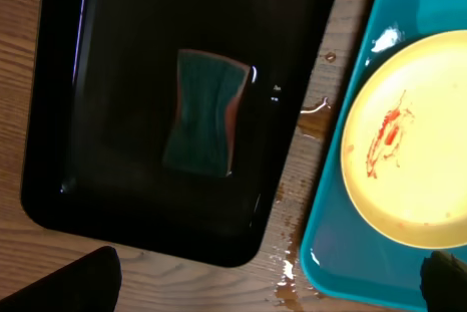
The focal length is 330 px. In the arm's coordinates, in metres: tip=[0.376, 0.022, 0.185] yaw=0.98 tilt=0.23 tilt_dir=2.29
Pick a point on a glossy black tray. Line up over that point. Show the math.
Glossy black tray: pixel (123, 17)
Spot straight below the gripper: (258, 138)
Error right in the picture ≈ -0.104 m
Error up in the picture ≈ 0.096 m
Picture right, in the arm's axes = (cos(yaw), sin(yaw)) = (cos(0.98), sin(0.98)) = (0.557, 0.830)
Picture up, in the arm's axes = (-sin(yaw), cos(yaw)) = (-0.830, 0.557)
Move = error right · picture right + error up · picture up = -0.104 · (0.557, 0.830) + 0.096 · (-0.830, 0.557) = (-0.138, -0.033) m
Goal = tip + move = (0.376, 0.022) + (-0.138, -0.033) = (0.238, -0.011) m
Distance to move = √((-0.138)² + (-0.033)²) = 0.142 m
Lined up before the move (within 0.02 m)? 0.142 ≥ 0.02, so no
